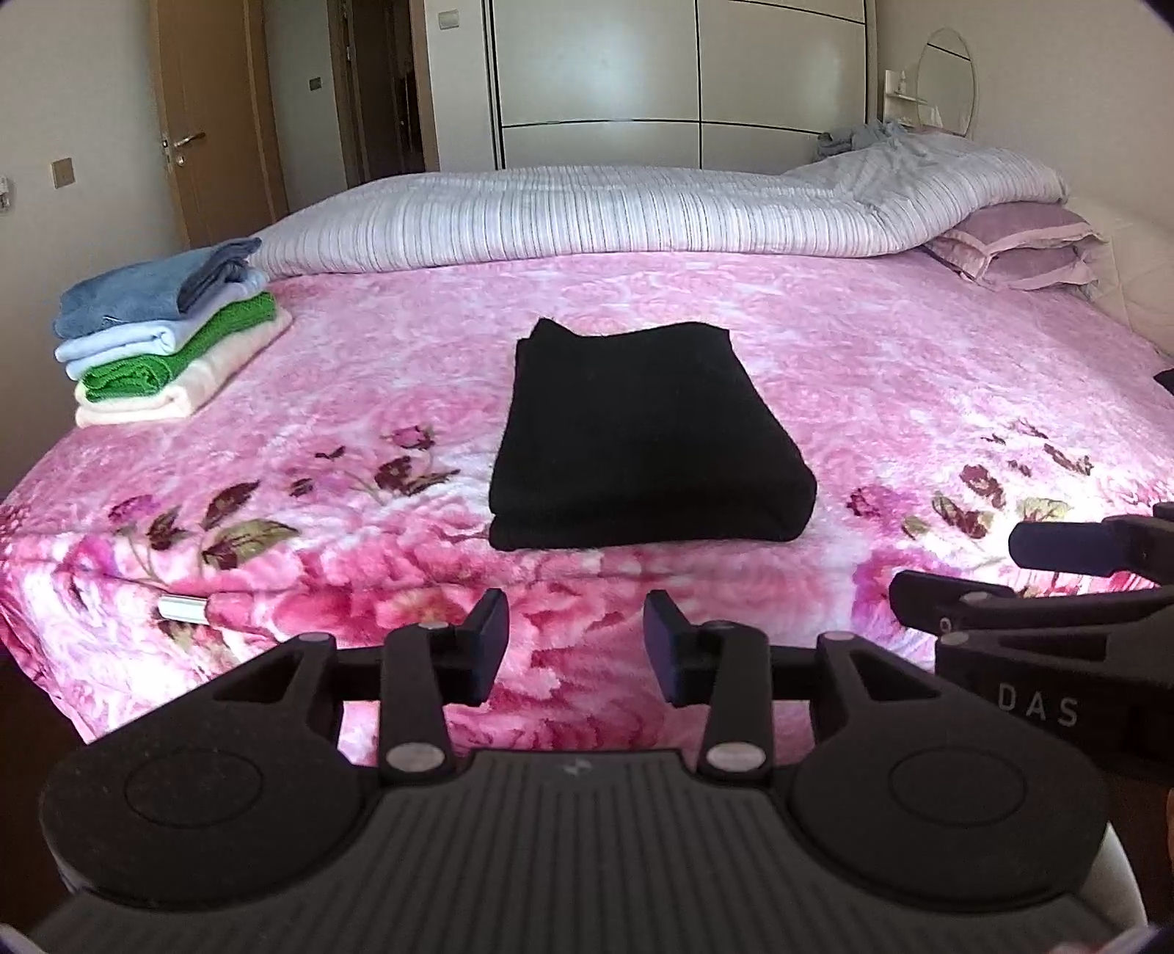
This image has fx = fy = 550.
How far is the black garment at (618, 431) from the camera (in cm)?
38.3
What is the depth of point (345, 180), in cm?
296.7
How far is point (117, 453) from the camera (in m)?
0.458
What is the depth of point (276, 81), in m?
2.485
